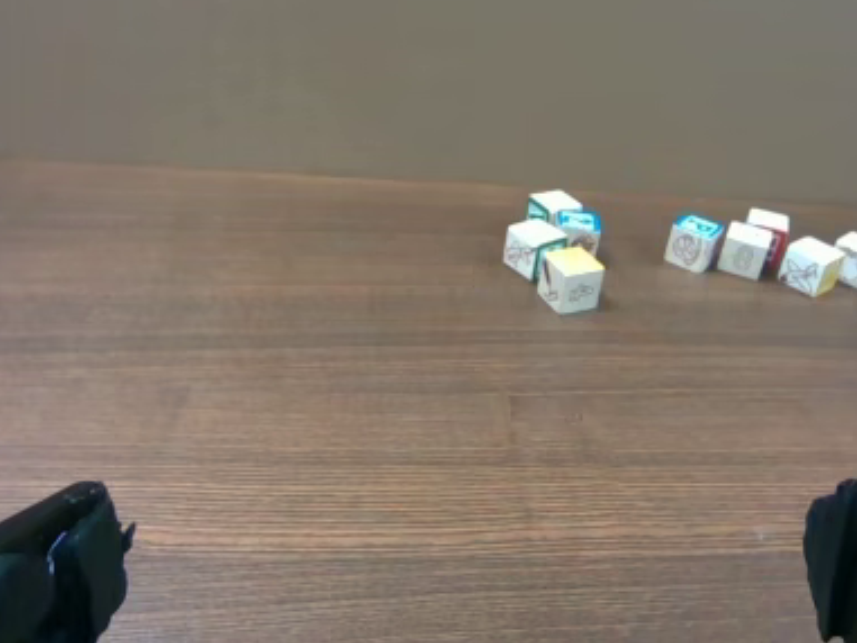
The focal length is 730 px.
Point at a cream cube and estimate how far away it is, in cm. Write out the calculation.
Pixel: (572, 273)
Edge pixels: (571, 248), (571, 313)
Size in pixels = 313 - 248 = 65 px
Actual size ≈ 4.2 cm
Depth = focal length * actual size / size in pixels = 730 * 4.2 / 65 = 47.2 cm
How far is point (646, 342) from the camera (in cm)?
45.3
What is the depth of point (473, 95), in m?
0.605
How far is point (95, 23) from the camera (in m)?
0.549
